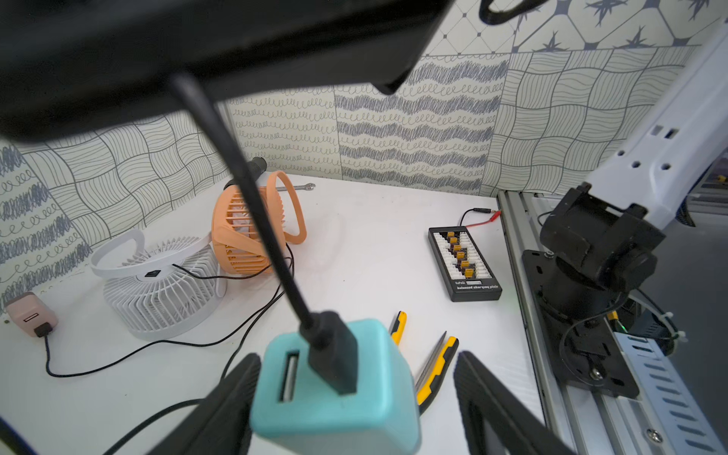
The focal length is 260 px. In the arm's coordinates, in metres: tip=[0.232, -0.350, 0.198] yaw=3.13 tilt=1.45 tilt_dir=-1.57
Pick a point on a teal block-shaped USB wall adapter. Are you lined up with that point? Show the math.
Teal block-shaped USB wall adapter: at (371, 414)
Spot straight below the gripper: (359, 366)
Offset right in the picture ≈ 0.004 m
Offset up in the picture ≈ -0.022 m
Picture right, in the arm's axes = (cos(yaw), sin(yaw)) = (cos(3.13), sin(3.13)) = (-1.000, 0.012)
Picture up, in the arm's axes = (-sin(yaw), cos(yaw)) = (-0.012, -1.000)
Move = offset right × picture right + offset up × picture up = 0.004 × (-1.000, 0.012) + (-0.022) × (-0.012, -1.000) = (-0.004, 0.022) m
New position = tip + move = (0.232, -0.350) + (-0.004, 0.022) = (0.228, -0.328) m
Length of the move = √((-0.004)² + 0.022²) = 0.022 m
Lined up (within 0.02 m)? 0.022 ≥ 0.02, so no
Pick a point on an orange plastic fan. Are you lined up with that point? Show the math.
Orange plastic fan: at (240, 236)
Spot straight below the gripper: (359, 366)
Offset right in the picture ≈ -0.164 m
Offset up in the picture ≈ 0.220 m
Picture right, in the arm's axes = (cos(yaw), sin(yaw)) = (cos(3.13), sin(3.13)) = (-1.000, 0.012)
Picture up, in the arm's axes = (-sin(yaw), cos(yaw)) = (-0.012, -1.000)
Move = offset right × picture right + offset up × picture up = -0.164 × (-1.000, 0.012) + 0.220 × (-0.012, -1.000) = (0.161, -0.222) m
New position = tip + move = (0.232, -0.350) + (0.161, -0.222) = (0.393, -0.572) m
Length of the move = √(0.161² + (-0.222)²) = 0.274 m
Lined up (within 0.02 m)? 0.274 ≥ 0.02, so no
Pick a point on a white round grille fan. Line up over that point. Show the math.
White round grille fan: at (158, 287)
Spot straight below the gripper: (359, 366)
Offset right in the picture ≈ -0.262 m
Offset up in the picture ≈ 0.174 m
Picture right, in the arm's axes = (cos(yaw), sin(yaw)) = (cos(3.13), sin(3.13)) = (-1.000, 0.012)
Picture up, in the arm's axes = (-sin(yaw), cos(yaw)) = (-0.012, -1.000)
Move = offset right × picture right + offset up × picture up = -0.262 × (-1.000, 0.012) + 0.174 × (-0.012, -1.000) = (0.260, -0.177) m
New position = tip + move = (0.232, -0.350) + (0.260, -0.177) = (0.492, -0.527) m
Length of the move = √(0.260² + (-0.177)²) = 0.315 m
Lined up before the move (within 0.02 m)? 0.315 ≥ 0.02, so no
